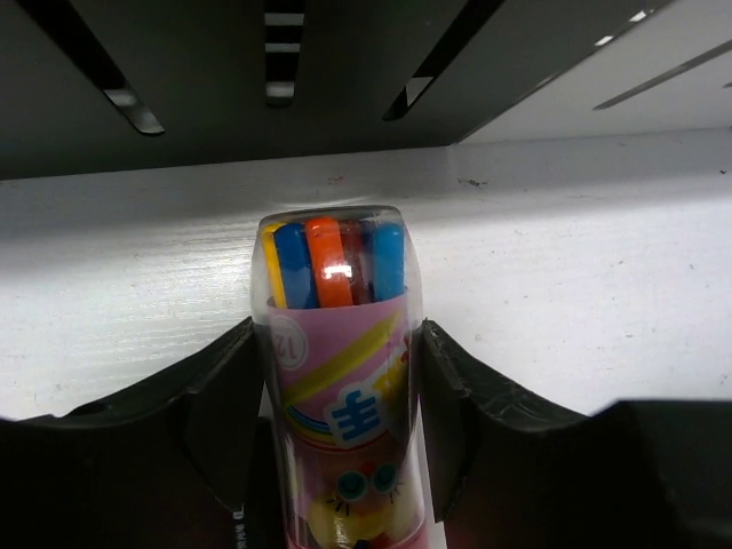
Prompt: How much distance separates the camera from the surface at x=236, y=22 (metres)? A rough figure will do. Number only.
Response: 0.07

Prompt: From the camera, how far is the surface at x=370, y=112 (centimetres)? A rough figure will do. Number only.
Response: 12

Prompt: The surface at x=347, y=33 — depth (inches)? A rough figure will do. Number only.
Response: 3

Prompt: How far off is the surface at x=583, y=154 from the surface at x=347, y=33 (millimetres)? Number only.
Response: 137

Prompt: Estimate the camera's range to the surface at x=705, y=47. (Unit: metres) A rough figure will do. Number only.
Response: 0.10

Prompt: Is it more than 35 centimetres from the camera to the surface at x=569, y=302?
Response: Nope

